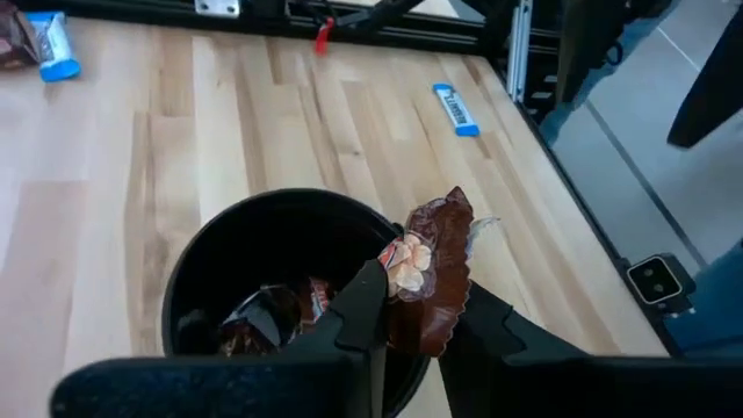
Measured at the fingertips, my distance to the dark brown candy bar near (432, 269) is 1.0 inches.
